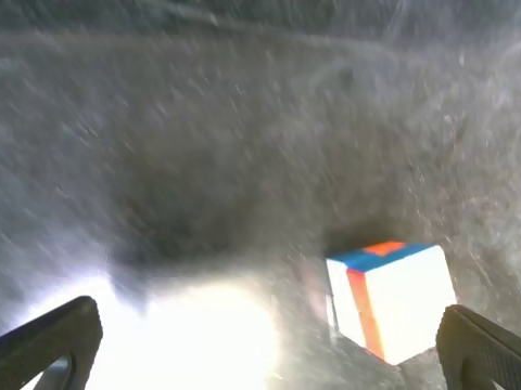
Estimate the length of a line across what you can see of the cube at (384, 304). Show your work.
Real size ≈ 7.6 cm
Edges: (333, 318), (452, 287)
Apparent size = sqrt((452 - 333)^2 + (318 - 287)^2) = 123 px
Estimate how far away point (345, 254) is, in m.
0.24
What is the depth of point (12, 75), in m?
0.19
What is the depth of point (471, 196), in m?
0.27
